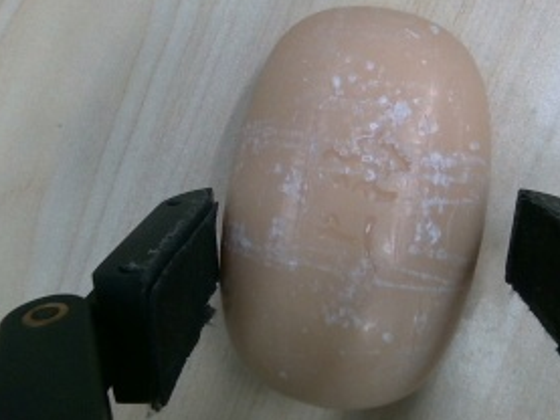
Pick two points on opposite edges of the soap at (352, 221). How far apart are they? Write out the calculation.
Actual span ~ 8.8 cm
Edge pixels: (318, 405), (392, 10)
Span in the image = sqrt((392 - 318)**2 + (405 - 10)**2) = 402 px
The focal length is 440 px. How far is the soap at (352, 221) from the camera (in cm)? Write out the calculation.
Depth = focal length * actual span / span in the image = 440 * 8.8 / 402 = 9.6 cm
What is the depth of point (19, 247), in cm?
11.8
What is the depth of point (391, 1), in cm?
11.8
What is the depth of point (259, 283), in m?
0.09
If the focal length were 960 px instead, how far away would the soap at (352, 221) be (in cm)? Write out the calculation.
Depth = focal length * actual span / span in the image = 960 * 8.8 / 402 = 21.0 cm
